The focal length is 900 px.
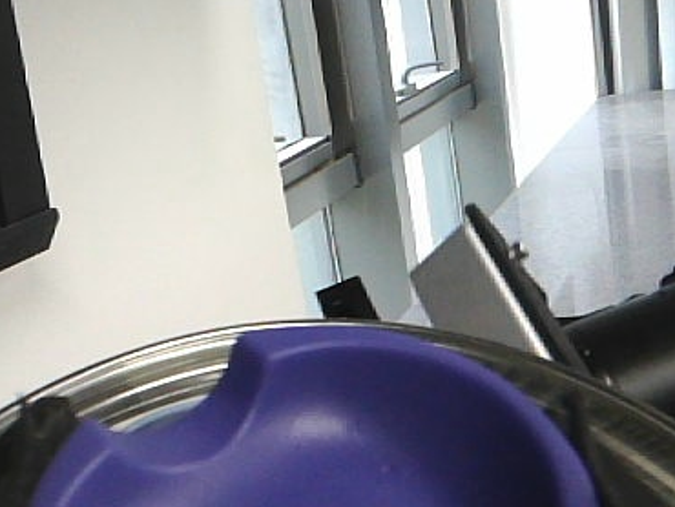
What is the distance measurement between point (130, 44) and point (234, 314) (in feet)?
0.822

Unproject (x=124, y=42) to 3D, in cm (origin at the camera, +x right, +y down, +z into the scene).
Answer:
(-15.2, -15.0, 63.1)

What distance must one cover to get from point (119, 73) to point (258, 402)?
1.812ft

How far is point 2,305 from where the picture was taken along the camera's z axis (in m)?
0.536

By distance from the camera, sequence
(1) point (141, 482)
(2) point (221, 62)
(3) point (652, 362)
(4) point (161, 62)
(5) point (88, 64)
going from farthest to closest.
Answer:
1. (2) point (221, 62)
2. (4) point (161, 62)
3. (5) point (88, 64)
4. (3) point (652, 362)
5. (1) point (141, 482)

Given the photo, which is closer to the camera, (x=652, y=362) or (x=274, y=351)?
(x=274, y=351)

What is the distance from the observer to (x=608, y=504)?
95 millimetres

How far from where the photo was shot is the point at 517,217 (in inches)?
58.05

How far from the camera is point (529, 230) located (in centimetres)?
140.0

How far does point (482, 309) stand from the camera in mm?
273

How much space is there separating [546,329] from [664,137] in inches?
68.56

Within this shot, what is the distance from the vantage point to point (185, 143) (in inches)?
27.60

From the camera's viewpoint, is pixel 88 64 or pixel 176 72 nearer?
pixel 88 64

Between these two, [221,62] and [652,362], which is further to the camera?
[221,62]

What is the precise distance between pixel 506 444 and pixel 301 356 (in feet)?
0.089

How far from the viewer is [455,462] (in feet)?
0.359

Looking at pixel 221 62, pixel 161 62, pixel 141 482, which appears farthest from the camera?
pixel 221 62

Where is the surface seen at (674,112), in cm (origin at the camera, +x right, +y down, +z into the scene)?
(77.2, -32.6, 209.5)

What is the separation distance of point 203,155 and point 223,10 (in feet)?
0.424

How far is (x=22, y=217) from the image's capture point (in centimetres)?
46.5

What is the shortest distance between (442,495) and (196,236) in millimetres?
623

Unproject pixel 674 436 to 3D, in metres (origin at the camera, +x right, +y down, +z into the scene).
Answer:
(0.060, 0.032, 0.165)

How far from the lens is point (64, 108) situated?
1.894ft
